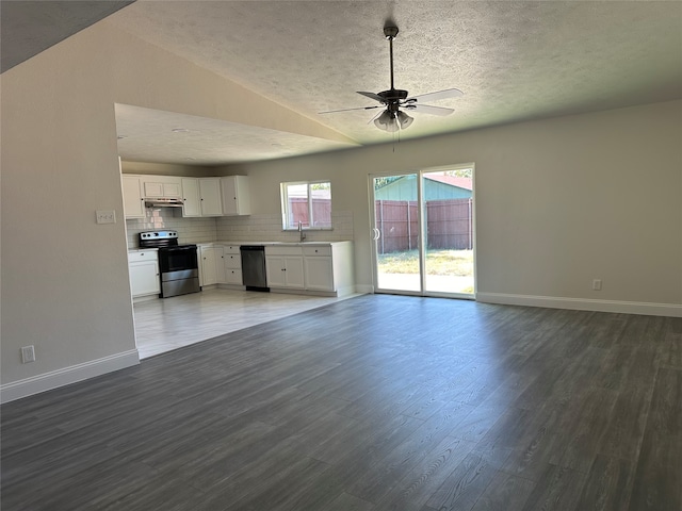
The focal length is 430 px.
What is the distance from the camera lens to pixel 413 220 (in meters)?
6.70

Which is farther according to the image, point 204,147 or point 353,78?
point 204,147

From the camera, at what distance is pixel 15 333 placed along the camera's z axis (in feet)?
10.8

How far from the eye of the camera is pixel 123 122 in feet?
14.7

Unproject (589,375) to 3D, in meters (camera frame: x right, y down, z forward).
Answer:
(1.90, 0.91, 3.27)

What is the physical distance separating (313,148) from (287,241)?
204 cm

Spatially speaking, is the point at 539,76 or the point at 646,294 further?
the point at 646,294

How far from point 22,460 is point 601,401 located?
355 centimetres

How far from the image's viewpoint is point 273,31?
360 centimetres

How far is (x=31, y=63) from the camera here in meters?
3.30

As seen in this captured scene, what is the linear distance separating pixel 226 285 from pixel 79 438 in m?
5.83

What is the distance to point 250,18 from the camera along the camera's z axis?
135 inches

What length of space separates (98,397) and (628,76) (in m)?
5.39

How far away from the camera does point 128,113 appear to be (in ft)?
13.4

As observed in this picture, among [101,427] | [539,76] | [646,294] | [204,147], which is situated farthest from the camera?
[204,147]

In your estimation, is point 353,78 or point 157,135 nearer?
point 353,78

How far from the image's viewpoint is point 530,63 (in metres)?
3.88

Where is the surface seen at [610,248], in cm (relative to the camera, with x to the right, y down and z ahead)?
(325, -8, 518)

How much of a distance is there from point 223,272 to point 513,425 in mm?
6733

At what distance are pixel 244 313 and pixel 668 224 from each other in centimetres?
531

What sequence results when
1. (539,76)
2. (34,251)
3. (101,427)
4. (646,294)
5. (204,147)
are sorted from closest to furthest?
(101,427) < (34,251) < (539,76) < (646,294) < (204,147)

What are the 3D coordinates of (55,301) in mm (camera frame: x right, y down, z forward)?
(-2323, 378, 3492)

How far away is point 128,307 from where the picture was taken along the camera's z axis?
13.0 ft
